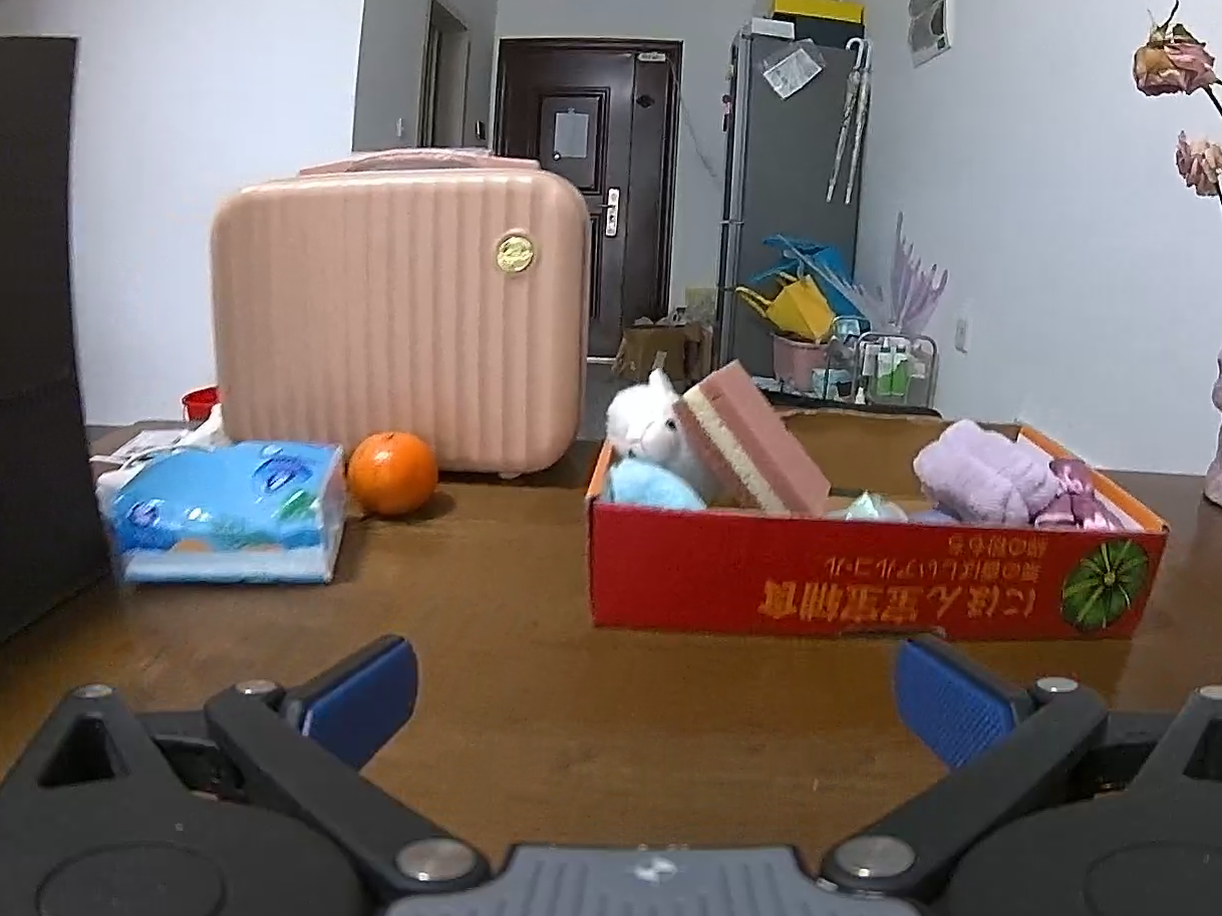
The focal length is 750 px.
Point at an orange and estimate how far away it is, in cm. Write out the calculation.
Location: (393, 478)
Opposite edges: (392, 432), (392, 516)
Size in pixels = 516 − 432 = 84 px
True size ≈ 5.8 cm
Depth = focal length × true size / size in pixels = 750 × 5.8 / 84 = 51.8 cm
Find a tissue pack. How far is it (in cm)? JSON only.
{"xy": [243, 514], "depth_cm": 37.8}
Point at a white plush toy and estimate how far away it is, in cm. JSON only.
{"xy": [644, 427], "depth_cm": 41.8}
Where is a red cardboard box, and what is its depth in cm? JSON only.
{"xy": [722, 568], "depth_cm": 37.0}
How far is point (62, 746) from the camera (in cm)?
6.7
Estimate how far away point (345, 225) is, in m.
0.506
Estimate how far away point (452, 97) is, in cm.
372.4
